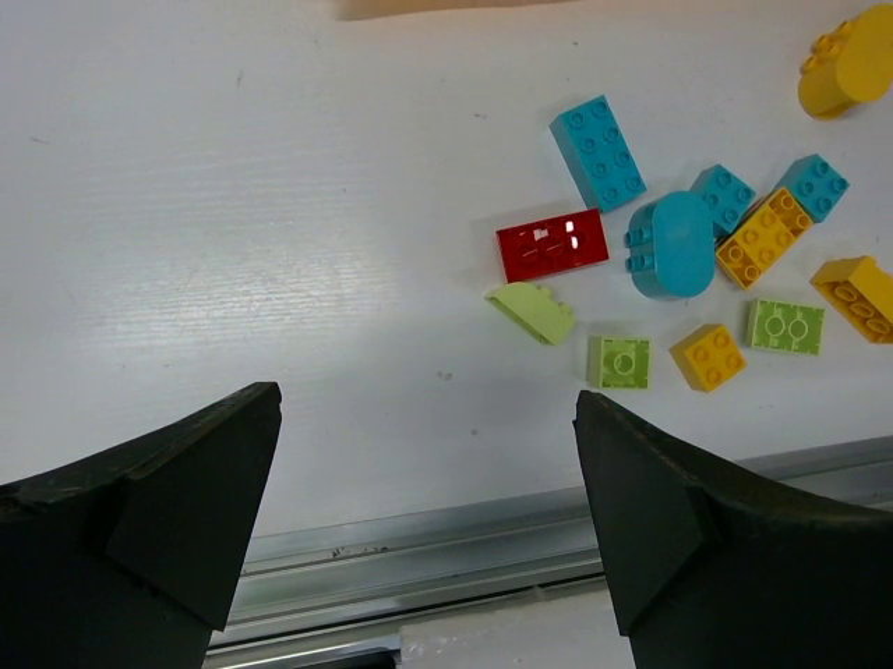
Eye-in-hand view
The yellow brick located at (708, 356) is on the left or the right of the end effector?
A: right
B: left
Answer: A
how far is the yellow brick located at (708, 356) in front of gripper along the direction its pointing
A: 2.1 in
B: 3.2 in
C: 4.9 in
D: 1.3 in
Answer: C
